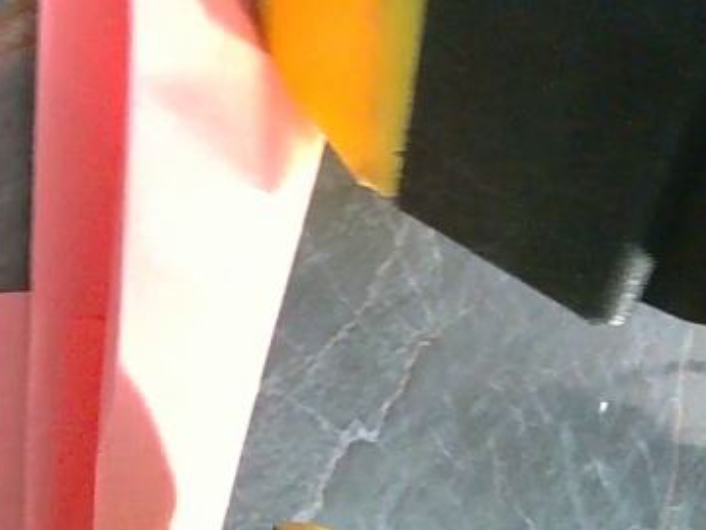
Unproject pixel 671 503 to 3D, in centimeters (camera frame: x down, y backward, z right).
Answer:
(7.3, -24.3, 9.7)

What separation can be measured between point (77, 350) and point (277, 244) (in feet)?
0.122

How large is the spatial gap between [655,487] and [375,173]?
6.87 inches

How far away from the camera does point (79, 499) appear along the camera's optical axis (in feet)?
0.308

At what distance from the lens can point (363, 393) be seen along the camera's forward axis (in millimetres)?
137

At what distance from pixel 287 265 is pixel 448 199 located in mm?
32

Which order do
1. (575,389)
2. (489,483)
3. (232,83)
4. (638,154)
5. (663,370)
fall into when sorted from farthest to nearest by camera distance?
(663,370) > (575,389) > (489,483) > (232,83) > (638,154)

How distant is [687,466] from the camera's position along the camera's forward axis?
0.828 ft

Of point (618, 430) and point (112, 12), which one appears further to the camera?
point (618, 430)

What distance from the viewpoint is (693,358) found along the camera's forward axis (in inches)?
10.04

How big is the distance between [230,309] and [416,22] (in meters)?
0.048

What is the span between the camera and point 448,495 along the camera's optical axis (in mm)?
156

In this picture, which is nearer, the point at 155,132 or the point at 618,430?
the point at 155,132

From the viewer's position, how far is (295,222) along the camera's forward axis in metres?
0.123

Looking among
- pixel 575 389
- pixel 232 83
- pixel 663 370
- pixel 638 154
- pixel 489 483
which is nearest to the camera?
pixel 638 154

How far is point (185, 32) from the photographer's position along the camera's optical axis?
0.105 metres

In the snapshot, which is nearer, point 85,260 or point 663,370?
point 85,260

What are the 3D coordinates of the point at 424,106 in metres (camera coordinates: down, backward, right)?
(-0.019, -0.095, 0.008)

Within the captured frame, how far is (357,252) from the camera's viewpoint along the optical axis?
0.447ft

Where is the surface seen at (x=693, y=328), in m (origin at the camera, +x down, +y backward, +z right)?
(0.020, -0.255, 0.107)

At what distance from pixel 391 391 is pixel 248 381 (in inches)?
1.39

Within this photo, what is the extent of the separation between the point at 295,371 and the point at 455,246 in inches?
1.95

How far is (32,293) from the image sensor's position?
9.1cm
